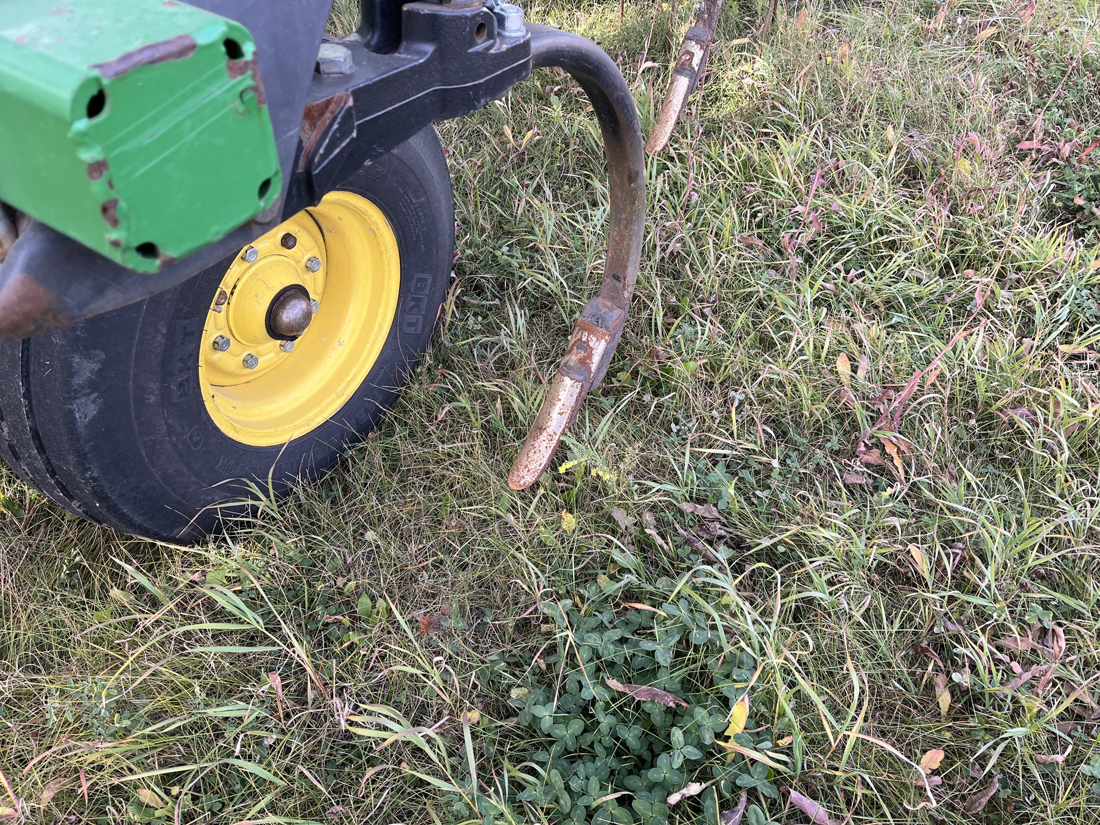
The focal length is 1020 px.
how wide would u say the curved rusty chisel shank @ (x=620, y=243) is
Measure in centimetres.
roughly 4.9 cm
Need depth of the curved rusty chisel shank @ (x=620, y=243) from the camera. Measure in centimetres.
Roughly 157.0 cm from the viewpoint.
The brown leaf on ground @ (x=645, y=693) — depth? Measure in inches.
The camera is 49.1 in from the brown leaf on ground @ (x=645, y=693).
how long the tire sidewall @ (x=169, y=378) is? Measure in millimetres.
It's about 613 mm long.
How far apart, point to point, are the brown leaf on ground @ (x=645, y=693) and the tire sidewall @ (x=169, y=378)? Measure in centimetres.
About 70.7 cm, straight-line.
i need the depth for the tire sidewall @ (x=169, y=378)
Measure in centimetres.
127.5 cm or so.
